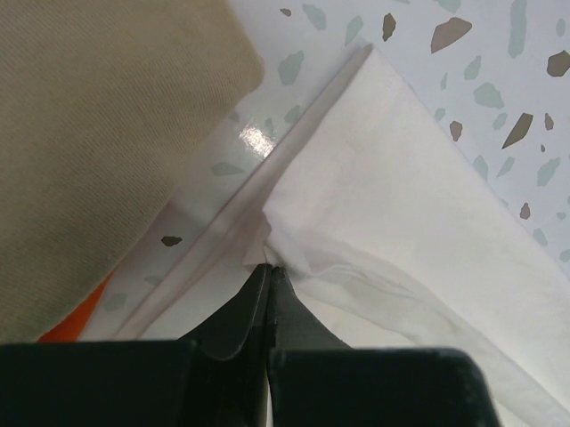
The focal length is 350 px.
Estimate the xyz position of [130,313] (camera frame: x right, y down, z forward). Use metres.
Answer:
(-0.076, 0.046, 0.163)

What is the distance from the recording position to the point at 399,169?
0.189 metres

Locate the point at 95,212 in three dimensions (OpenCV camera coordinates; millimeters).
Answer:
(-41, -1, 73)

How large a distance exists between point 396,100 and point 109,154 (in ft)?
0.485

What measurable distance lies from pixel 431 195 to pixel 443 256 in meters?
0.040

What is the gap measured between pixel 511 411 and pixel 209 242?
0.261 metres

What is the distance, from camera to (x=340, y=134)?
17.5 cm

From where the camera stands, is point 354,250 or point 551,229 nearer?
point 354,250

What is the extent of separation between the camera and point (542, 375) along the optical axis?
258 mm

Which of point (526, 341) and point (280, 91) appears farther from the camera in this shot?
point (526, 341)

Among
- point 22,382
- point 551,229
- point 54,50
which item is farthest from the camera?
point 551,229

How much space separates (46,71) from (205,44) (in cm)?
3.2

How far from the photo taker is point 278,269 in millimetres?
139

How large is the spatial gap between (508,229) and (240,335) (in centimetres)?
20.6

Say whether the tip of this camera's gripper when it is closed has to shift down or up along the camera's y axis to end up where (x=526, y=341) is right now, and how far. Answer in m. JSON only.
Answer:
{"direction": "down", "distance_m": 0.065}

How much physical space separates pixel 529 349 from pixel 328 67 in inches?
9.55

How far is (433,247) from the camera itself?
20.6cm

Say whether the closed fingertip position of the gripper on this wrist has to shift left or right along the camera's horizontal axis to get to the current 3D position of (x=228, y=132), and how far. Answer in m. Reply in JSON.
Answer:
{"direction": "left", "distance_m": 0.020}

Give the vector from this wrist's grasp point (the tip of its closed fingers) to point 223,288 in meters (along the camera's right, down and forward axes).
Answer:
(-0.025, 0.012, 0.025)

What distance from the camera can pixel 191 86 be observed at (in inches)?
3.15

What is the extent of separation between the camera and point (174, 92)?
0.078 metres

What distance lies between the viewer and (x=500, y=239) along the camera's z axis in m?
0.218

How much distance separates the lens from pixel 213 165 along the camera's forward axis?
160 millimetres

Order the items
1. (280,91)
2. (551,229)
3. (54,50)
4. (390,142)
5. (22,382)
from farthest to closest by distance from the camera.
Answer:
(551,229), (390,142), (280,91), (54,50), (22,382)

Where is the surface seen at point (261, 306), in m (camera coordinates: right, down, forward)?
(-0.008, 0.026, 0.099)

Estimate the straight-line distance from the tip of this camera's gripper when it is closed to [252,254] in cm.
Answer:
2.8

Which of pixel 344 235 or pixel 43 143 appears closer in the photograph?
pixel 43 143
